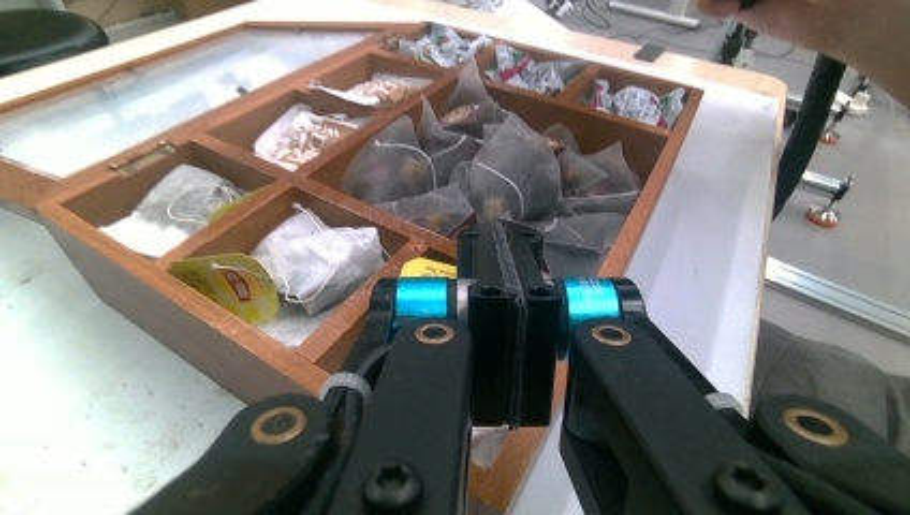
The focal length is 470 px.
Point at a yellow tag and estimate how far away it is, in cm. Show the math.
Location: (226, 275)
Endpoints: (199, 258), (277, 307)
Size in the image = sqrt((277 - 199)**2 + (307 - 258)**2) = 92 px
Actual size ~ 2.8 cm
Distance = focal length * actual size / size in the image = 470 * 2.8 / 92 = 14.3 cm
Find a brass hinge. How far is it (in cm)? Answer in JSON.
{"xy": [149, 155], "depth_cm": 19.8}
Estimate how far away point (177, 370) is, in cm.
17.9
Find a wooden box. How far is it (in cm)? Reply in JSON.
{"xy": [260, 368], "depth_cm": 12.9}
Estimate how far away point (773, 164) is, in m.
0.310
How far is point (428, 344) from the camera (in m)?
0.071
